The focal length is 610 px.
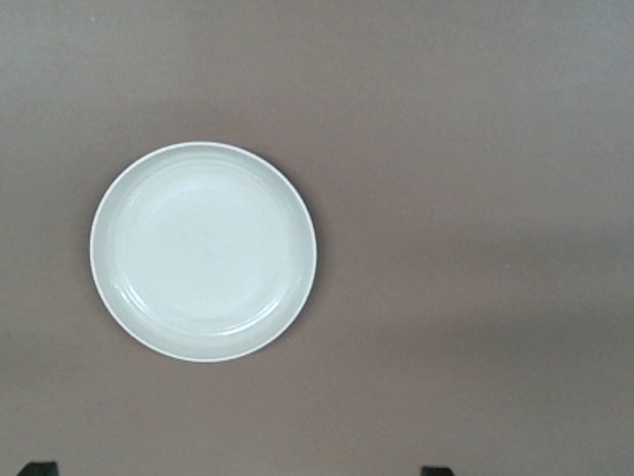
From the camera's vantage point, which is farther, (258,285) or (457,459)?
(457,459)

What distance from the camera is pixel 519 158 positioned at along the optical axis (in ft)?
1.832

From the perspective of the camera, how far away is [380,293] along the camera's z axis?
1.892 ft

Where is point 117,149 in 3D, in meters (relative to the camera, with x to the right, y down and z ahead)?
(-0.177, -0.079, 0.537)

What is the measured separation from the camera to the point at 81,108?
1.733 feet

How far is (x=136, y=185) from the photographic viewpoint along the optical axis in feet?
1.752

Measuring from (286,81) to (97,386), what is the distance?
341mm

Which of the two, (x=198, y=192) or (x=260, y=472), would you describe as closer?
(x=198, y=192)

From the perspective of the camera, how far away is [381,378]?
0.594m

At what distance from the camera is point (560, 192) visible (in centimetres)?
56.6

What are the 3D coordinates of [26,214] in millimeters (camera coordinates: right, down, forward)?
(-265, -22, 544)

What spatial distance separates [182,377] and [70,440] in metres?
0.135

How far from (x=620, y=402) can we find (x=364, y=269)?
11.47 inches

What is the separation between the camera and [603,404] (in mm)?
611

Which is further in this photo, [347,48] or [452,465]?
[452,465]

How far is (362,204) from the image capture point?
0.559 meters

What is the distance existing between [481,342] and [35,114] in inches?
18.10

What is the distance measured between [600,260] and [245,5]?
0.394 metres

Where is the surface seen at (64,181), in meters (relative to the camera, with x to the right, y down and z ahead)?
(-0.228, -0.051, 0.540)

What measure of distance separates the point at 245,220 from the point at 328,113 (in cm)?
12.0

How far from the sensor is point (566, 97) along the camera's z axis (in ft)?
1.803
